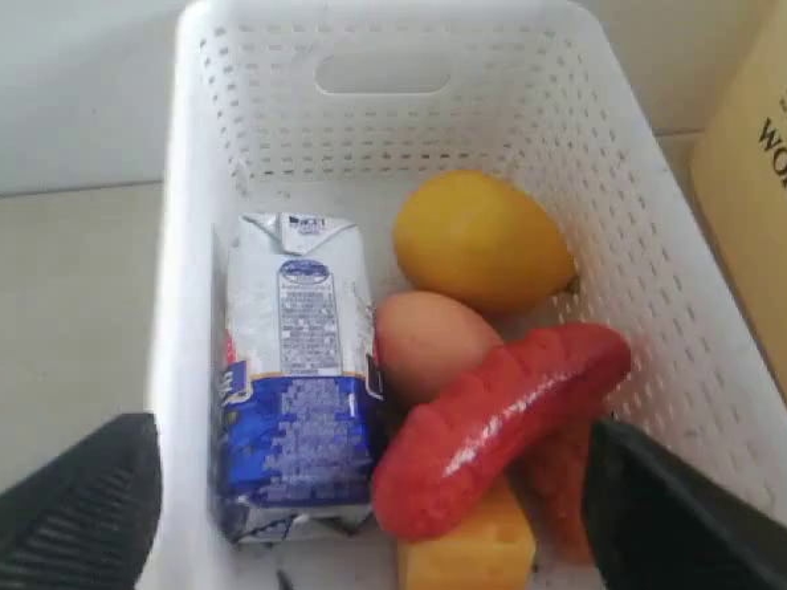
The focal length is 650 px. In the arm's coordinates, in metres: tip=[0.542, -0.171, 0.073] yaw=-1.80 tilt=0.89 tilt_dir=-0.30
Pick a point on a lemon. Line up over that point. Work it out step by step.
Lemon: at (478, 240)
Going straight down, the gripper lands at: (350, 551)
Error right in the image ~ 0.041 m
Error up in the image ~ 0.097 m
Image right, in the arm's axes = (cos(yaw), sin(yaw)) = (cos(-1.80), sin(-1.80)) = (-0.227, -0.974)
Image up, in the arm's axes = (-sin(yaw), cos(yaw)) = (0.974, -0.227)
Move = error right * image right + error up * image up = 0.041 * (-0.227, -0.974) + 0.097 * (0.974, -0.227) = (0.085, -0.062) m
Goal = tip + move = (0.542, -0.171) + (0.085, -0.062) = (0.627, -0.233) m
Distance to move = sqrt(0.085**2 + (-0.062)**2) = 0.105 m
Already lined up (within 0.02 m)? 0.105 >= 0.02, so no
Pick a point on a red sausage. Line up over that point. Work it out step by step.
Red sausage: at (501, 426)
Going straight down, the gripper lands at: (350, 551)
Error right in the image ~ 0.037 m
Error up in the image ~ 0.024 m
Image right, in the arm's axes = (cos(yaw), sin(yaw)) = (cos(-1.80), sin(-1.80)) = (-0.227, -0.974)
Image up, in the arm's axes = (-sin(yaw), cos(yaw)) = (0.974, -0.227)
Move = error right * image right + error up * image up = 0.037 * (-0.227, -0.974) + 0.024 * (0.974, -0.227) = (0.015, -0.041) m
Goal = tip + move = (0.542, -0.171) + (0.015, -0.041) = (0.557, -0.212) m
Distance to move = sqrt(0.015**2 + (-0.041)**2) = 0.044 m
Already lined up (within 0.02 m)? 0.044 >= 0.02, so no
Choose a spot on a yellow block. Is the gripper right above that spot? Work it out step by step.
Yellow block: at (465, 572)
Going straight down, the gripper lands at: (350, 551)
Error right in the image ~ 0.027 m
Error up in the image ~ -0.010 m
Image right, in the arm's axes = (cos(yaw), sin(yaw)) = (cos(-1.80), sin(-1.80)) = (-0.227, -0.974)
Image up, in the arm's axes = (-sin(yaw), cos(yaw)) = (0.974, -0.227)
Move = error right * image right + error up * image up = 0.027 * (-0.227, -0.974) + (-0.010) * (0.974, -0.227) = (-0.016, -0.024) m
Goal = tip + move = (0.542, -0.171) + (-0.016, -0.024) = (0.526, -0.195) m
Distance to move = sqrt((-0.016)**2 + (-0.024)**2) = 0.029 m
Lined up (within 0.02 m)? 0.029 >= 0.02, so no
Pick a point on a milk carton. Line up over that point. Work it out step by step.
Milk carton: at (297, 370)
Going straight down, the gripper lands at: (350, 551)
Error right in the image ~ -0.019 m
Error up in the image ~ 0.043 m
Image right, in the arm's axes = (cos(yaw), sin(yaw)) = (cos(-1.80), sin(-1.80)) = (-0.227, -0.974)
Image up, in the arm's axes = (-sin(yaw), cos(yaw)) = (0.974, -0.227)
Move = error right * image right + error up * image up = -0.019 * (-0.227, -0.974) + 0.043 * (0.974, -0.227) = (0.046, 0.009) m
Goal = tip + move = (0.542, -0.171) + (0.046, 0.009) = (0.588, -0.162) m
Distance to move = sqrt(0.046**2 + 0.009**2) = 0.047 m
Already lined up (within 0.02 m)? 0.047 >= 0.02, so no
